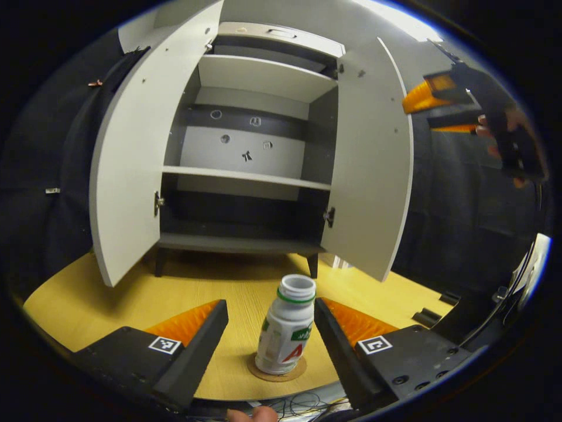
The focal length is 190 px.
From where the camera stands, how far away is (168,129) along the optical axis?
0.36 meters

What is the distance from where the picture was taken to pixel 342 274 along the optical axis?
0.60 m

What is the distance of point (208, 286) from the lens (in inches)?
17.01

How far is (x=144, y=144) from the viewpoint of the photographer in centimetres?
24.9

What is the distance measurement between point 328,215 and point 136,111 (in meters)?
0.52

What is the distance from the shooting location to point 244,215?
2.355 feet

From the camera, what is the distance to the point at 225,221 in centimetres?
69.3

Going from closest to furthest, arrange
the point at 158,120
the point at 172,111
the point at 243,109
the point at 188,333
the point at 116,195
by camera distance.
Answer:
the point at 188,333 → the point at 116,195 → the point at 158,120 → the point at 172,111 → the point at 243,109

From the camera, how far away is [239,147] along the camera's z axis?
67.8cm

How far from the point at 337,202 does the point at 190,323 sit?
0.47 m

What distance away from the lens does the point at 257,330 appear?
30.0 cm

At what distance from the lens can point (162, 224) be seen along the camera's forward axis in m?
0.45

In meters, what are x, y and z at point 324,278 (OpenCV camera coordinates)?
(0.144, 0.246, 0.563)

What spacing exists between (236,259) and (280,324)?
1.697 feet

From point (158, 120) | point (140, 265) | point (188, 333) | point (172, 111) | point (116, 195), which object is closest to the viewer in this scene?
point (188, 333)

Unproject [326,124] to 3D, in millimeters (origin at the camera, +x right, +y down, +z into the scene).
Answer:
(166, -351, 593)

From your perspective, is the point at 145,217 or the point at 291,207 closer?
the point at 145,217

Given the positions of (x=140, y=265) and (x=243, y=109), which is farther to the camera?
(x=243, y=109)

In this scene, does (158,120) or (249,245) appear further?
(249,245)

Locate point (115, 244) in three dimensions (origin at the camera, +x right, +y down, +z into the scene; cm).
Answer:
(-24.0, 5.4, 18.8)

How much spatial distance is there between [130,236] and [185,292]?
23.1 centimetres

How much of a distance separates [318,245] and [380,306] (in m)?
0.28

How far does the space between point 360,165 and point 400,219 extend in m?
0.18
